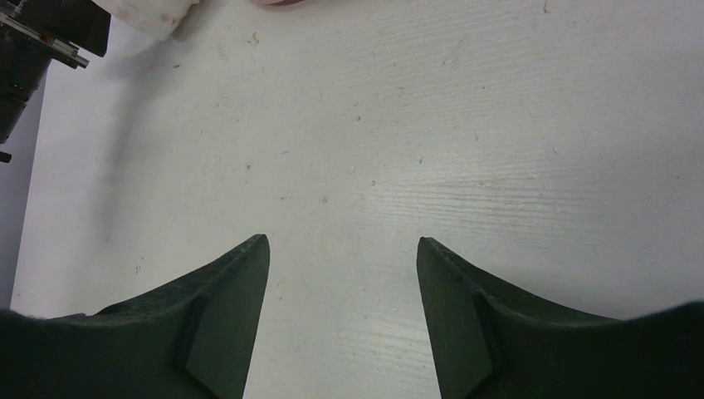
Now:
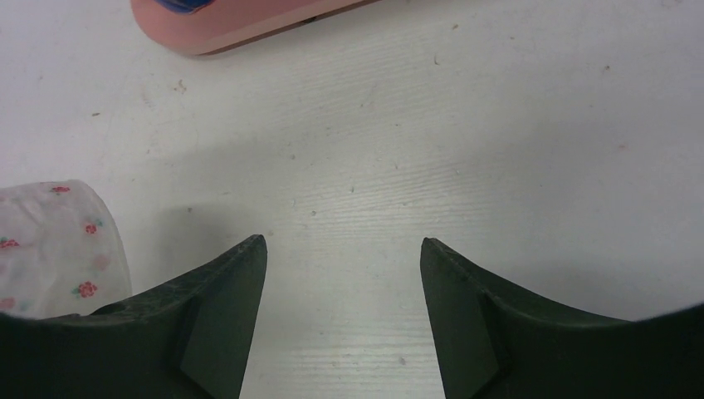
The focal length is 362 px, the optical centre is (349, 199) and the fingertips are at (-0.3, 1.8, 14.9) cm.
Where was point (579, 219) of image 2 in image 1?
out of view
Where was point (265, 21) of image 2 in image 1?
out of view
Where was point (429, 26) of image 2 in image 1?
out of view
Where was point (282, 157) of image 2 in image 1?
[347, 118]
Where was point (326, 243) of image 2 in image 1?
[383, 219]
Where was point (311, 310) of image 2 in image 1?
[357, 290]
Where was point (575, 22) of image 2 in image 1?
out of view
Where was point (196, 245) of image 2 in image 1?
[252, 203]
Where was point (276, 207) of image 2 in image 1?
[333, 172]
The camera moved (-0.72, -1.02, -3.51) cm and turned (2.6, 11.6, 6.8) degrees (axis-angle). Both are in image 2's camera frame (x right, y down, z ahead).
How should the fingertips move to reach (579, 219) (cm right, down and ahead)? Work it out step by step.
Same point in image 1: out of view, so can't triangulate
Estimated depth ≈ 22.9 cm
Right of the camera ≈ 14.8 cm
Down from the camera ≈ 1.3 cm
Offset = (right, down, depth) - fingertips = (14.8, 1.3, 22.9) - (-0.3, 1.8, 14.9) = (15.1, -0.5, 8.0) cm
Between the fingers? no
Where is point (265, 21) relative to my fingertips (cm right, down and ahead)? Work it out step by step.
Same point in image 1: out of view, so can't triangulate
Estimated depth ≈ 30.2 cm
Right of the camera ≈ -7.1 cm
Down from the camera ≈ -15.0 cm
Offset = (right, down, depth) - fingertips = (-7.1, -15.0, 30.2) - (-0.3, 1.8, 14.9) = (-6.8, -16.8, 15.3) cm
Between the fingers? no
